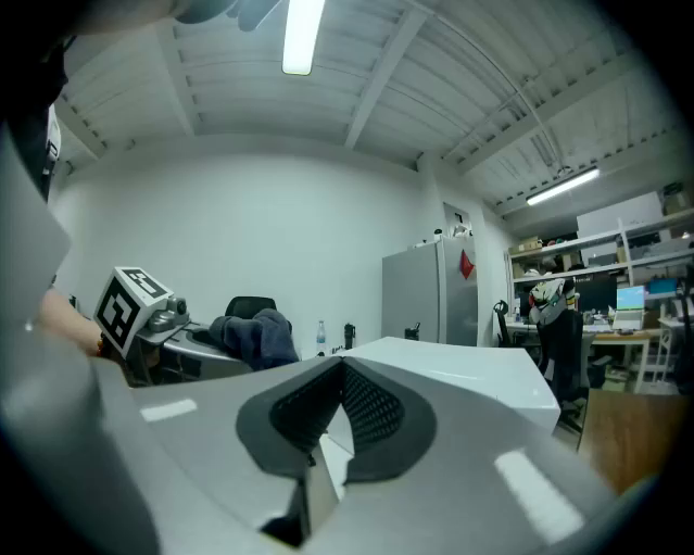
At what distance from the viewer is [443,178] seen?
155.9cm

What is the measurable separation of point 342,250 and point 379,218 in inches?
19.59

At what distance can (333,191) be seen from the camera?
1360mm

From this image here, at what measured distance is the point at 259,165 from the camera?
117.3 centimetres

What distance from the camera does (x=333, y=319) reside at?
4.085 feet

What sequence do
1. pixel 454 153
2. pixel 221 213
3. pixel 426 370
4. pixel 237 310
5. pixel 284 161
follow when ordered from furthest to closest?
pixel 454 153
pixel 284 161
pixel 221 213
pixel 237 310
pixel 426 370

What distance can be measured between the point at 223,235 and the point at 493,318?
2.980 m

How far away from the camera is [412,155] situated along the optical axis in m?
1.696

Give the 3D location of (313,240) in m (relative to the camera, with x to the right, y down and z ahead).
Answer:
(-0.267, -0.293, 1.260)

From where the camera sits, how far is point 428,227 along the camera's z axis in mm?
1606

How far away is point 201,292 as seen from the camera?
37.67 inches

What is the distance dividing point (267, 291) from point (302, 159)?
4.064 ft

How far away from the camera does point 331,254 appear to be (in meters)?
1.294

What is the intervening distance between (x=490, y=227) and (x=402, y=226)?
197.4 centimetres

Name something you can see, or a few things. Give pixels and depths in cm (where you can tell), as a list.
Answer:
- cloth [253, 336]
- microwave [454, 376]: 25.1 cm

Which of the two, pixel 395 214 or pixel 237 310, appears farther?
pixel 395 214

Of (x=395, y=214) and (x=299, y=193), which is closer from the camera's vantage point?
(x=299, y=193)

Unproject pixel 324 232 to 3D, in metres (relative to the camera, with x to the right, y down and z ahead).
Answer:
(-0.185, -0.362, 1.293)
